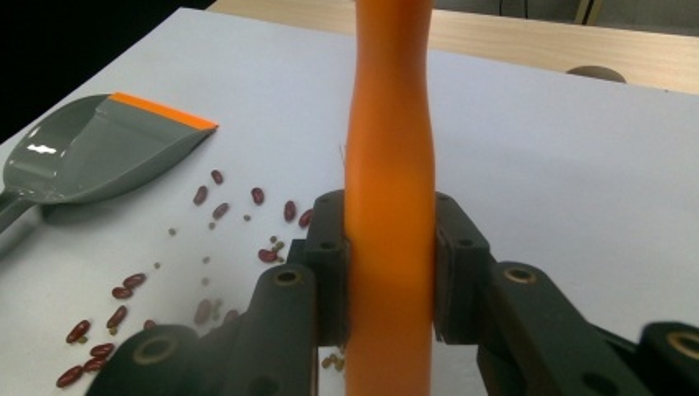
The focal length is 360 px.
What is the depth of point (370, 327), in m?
0.085
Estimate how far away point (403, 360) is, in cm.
8.5
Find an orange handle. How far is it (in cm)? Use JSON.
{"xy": [389, 167], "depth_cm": 8.2}
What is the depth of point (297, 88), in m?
0.359
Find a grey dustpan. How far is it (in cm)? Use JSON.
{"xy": [112, 139], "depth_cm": 37.3}
